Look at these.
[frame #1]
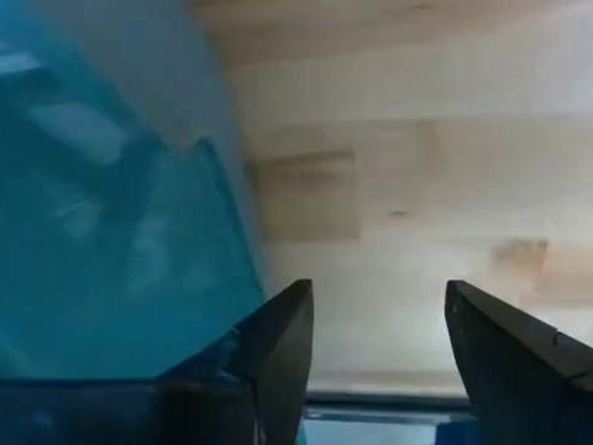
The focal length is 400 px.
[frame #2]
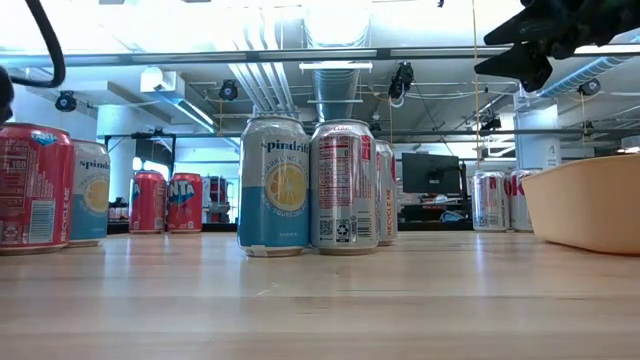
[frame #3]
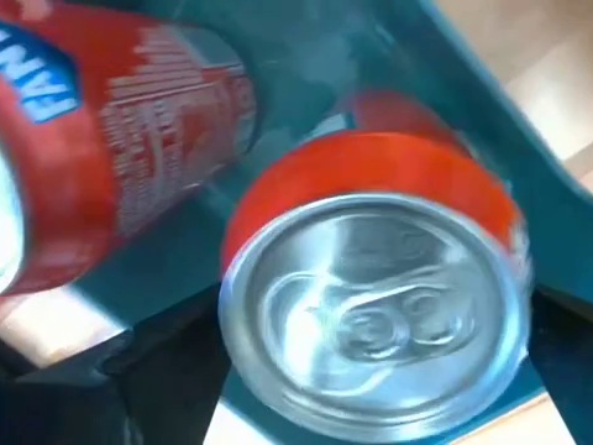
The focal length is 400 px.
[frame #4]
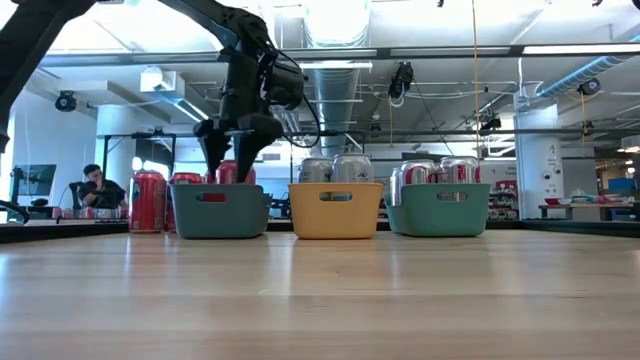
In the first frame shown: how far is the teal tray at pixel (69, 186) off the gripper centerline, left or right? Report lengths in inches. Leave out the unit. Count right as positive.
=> -4.1
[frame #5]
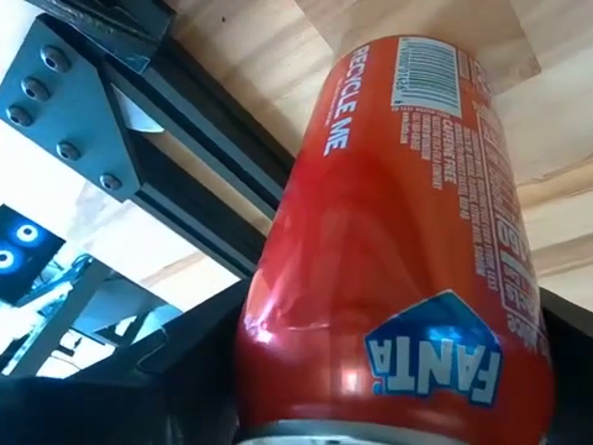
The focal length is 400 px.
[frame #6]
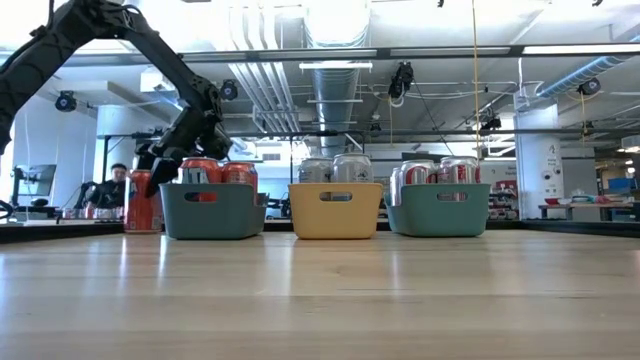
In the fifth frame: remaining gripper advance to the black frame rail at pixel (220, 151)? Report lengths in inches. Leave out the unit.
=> 2.7
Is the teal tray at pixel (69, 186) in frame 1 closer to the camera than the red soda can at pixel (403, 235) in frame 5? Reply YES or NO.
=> NO.
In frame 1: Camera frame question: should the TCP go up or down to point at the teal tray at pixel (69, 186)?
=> up
